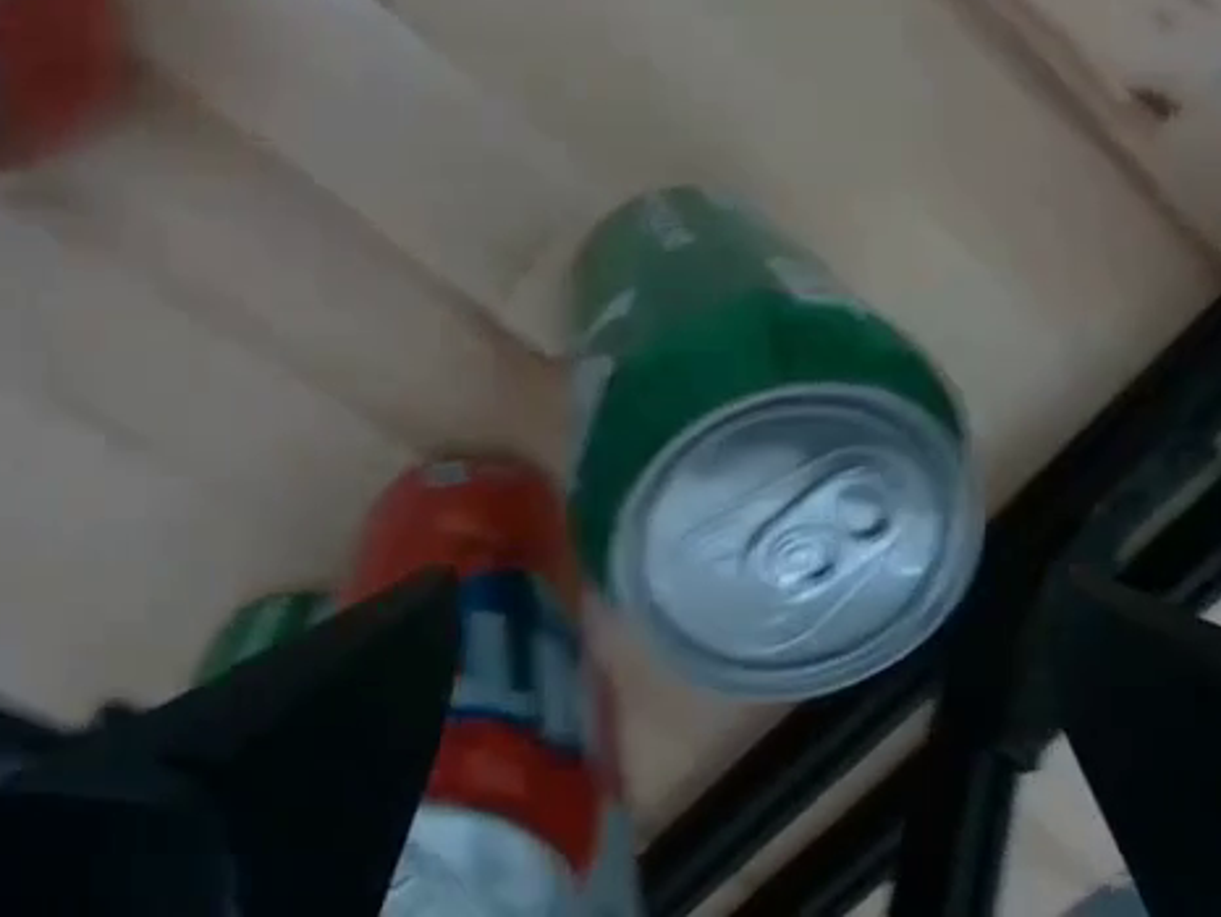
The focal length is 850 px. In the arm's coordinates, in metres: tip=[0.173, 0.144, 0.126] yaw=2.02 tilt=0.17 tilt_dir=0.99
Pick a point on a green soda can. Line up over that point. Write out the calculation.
Green soda can: at (769, 446)
Where the gripper would land: (722, 544)
Gap right in the picture ≈ 0.005 m
Gap up in the picture ≈ 0.015 m
Picture right, in the arm's axes = (cos(yaw), sin(yaw)) = (cos(2.02), sin(2.02)) = (-0.434, 0.901)
Picture up, in the arm's axes = (-sin(yaw), cos(yaw)) = (-0.901, -0.434)
Move = gap right * picture right + gap up * picture up = 0.005 * (-0.434, 0.901) + 0.015 * (-0.901, -0.434) = (-0.016, -0.002) m
Goal = tip + move = (0.173, 0.144) + (-0.016, -0.002) = (0.157, 0.142) m
Distance to move = sqrt((-0.016)^2 + (-0.002)^2) = 0.016 m
Lined up to begin with (within 0.02 m)? 0.016 < 0.02, so yes
